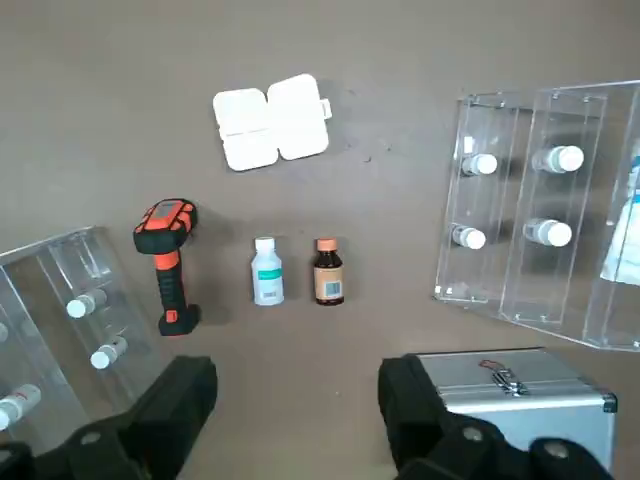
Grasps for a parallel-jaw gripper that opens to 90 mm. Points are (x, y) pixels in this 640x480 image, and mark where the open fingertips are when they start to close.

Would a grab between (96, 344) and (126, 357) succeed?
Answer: Yes

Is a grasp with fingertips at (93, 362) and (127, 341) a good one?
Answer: Yes

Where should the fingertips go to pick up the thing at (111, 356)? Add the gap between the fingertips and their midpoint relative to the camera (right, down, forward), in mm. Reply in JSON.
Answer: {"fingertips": [[99, 340], [122, 362]], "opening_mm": 50, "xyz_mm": [-331, 168, 600]}

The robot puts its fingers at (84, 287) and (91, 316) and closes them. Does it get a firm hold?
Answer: Yes

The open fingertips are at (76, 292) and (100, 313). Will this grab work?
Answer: Yes

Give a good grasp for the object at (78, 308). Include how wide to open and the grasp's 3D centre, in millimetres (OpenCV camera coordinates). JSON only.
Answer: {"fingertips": [[79, 289], [97, 316]], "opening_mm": 49, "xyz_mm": [-358, 90, 586]}

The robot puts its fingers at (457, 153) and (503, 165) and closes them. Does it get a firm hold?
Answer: Yes

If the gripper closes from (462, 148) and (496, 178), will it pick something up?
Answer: Yes

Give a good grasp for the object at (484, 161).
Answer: [[478, 147], [478, 180]]

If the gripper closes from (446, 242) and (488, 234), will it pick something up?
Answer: Yes

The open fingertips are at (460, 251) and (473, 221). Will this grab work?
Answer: Yes

